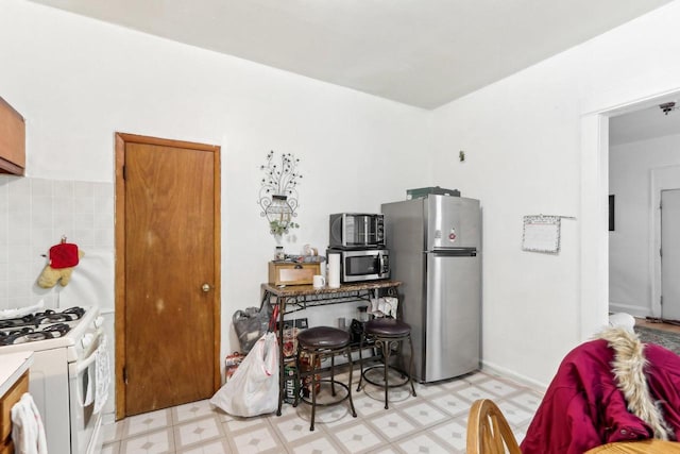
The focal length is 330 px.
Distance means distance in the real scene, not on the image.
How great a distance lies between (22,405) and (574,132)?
3622mm

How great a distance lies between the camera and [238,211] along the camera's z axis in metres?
2.78

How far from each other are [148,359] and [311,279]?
4.46ft

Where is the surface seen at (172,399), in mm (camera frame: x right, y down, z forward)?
(-1290, 1327, 2516)

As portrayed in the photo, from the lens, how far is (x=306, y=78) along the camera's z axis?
3.14 metres

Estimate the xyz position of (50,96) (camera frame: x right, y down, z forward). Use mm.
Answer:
(-1941, -876, 2188)

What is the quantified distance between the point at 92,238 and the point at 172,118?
41.4 inches

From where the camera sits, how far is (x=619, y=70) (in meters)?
2.34

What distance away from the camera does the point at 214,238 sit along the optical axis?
2.67 metres

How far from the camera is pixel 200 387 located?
261cm

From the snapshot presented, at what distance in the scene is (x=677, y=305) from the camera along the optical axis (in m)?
4.73

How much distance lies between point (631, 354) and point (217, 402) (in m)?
2.50

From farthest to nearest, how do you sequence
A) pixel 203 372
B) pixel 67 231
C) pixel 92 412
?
pixel 203 372
pixel 67 231
pixel 92 412

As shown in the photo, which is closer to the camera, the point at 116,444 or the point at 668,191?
the point at 116,444

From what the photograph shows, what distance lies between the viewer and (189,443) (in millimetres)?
2070

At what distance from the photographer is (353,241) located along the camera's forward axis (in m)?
2.96

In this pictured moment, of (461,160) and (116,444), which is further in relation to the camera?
(461,160)

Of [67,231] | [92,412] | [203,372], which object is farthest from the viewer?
[203,372]

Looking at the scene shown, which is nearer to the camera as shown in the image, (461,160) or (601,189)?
(601,189)

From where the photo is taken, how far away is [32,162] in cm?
214

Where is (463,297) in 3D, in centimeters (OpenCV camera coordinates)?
(115, 65, 304)

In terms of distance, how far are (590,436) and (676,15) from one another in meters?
2.63

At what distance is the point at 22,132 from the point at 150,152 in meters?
0.70
